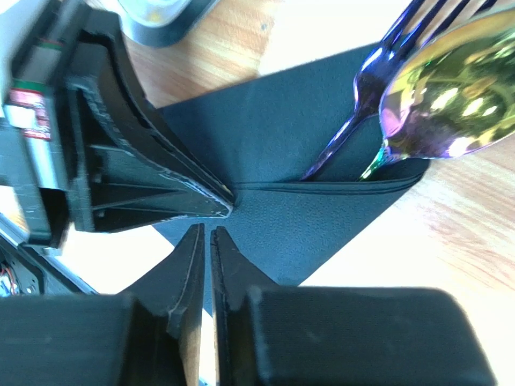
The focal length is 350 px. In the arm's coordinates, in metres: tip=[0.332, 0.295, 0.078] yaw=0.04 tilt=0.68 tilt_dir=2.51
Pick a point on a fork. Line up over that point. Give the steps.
Fork: pixel (368, 84)
Going straight down, the gripper lands at: (264, 179)
Gap right in the image: about 0.045 m
Gap up in the image: about 0.057 m
Image right, in the arm's axes = (cos(yaw), sin(yaw)) = (cos(0.04), sin(0.04)) = (0.999, 0.040)
Image up, in the arm's axes = (-sin(yaw), cos(yaw)) = (-0.040, 0.999)
Move = gap right * image right + gap up * image up = 0.045 * (0.999, 0.040) + 0.057 * (-0.040, 0.999) = (0.043, 0.059) m
Target = tip + move = (0.332, 0.295) + (0.043, 0.059) = (0.375, 0.354) m
Length of the move = sqrt(0.043^2 + 0.059^2) = 0.073 m
Lined up to begin with (within 0.02 m)? 0.073 >= 0.02, so no
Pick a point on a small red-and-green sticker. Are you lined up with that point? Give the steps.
Small red-and-green sticker: pixel (27, 104)
Going straight down, the gripper lands at: (264, 179)
Gap right in the image: about -0.038 m
Gap up in the image: about 0.061 m
Image right, in the arm's axes = (cos(yaw), sin(yaw)) = (cos(0.04), sin(0.04)) = (0.999, 0.040)
Image up, in the arm's axes = (-sin(yaw), cos(yaw)) = (-0.040, 0.999)
Move = gap right * image right + gap up * image up = -0.038 * (0.999, 0.040) + 0.061 * (-0.040, 0.999) = (-0.040, 0.059) m
Target = tip + move = (0.332, 0.295) + (-0.040, 0.059) = (0.292, 0.354) m
Length of the move = sqrt((-0.040)^2 + 0.059^2) = 0.071 m
Lined up (within 0.02 m)? 0.071 >= 0.02, so no
